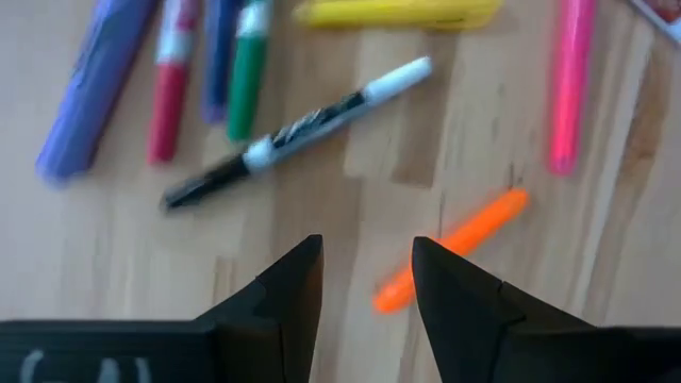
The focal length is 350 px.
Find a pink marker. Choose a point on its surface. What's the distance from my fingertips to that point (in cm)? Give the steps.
Where the fingertips would meet: pixel (375, 255), depth: about 11.0 cm
Pink marker: pixel (564, 123), depth: about 15.6 cm
Ahead = object depth - fingertip depth = 15.6 - 11.0 = 4.6 cm
Right of the fingertips: about 9.1 cm
Down from the fingertips: about -5.1 cm
Distance = sqrt(ahead^2 + right^2 + down^2) = sqrt(4.6^2 + 9.1^2 + (-5.1)^2) = 11.4 cm
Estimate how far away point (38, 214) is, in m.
0.165
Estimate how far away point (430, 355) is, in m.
0.177
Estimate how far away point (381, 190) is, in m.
0.166
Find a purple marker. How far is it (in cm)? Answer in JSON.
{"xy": [110, 47], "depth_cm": 14.4}
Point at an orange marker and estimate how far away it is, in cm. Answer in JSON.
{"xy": [396, 296], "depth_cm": 16.6}
